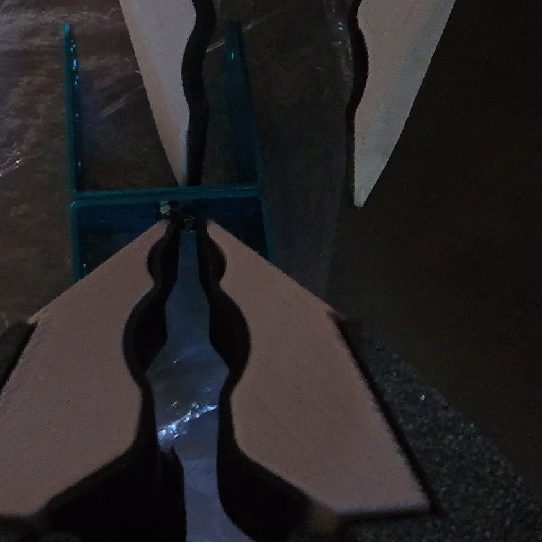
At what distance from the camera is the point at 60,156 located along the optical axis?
159 mm

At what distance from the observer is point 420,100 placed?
19.8 centimetres

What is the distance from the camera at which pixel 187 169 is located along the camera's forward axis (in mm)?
146

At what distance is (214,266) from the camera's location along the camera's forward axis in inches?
4.81

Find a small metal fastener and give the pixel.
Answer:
[190, 222]

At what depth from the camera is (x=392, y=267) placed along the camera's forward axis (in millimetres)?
178

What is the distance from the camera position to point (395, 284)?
0.177m

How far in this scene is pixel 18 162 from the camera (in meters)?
0.156

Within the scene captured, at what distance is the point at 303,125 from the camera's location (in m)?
0.184
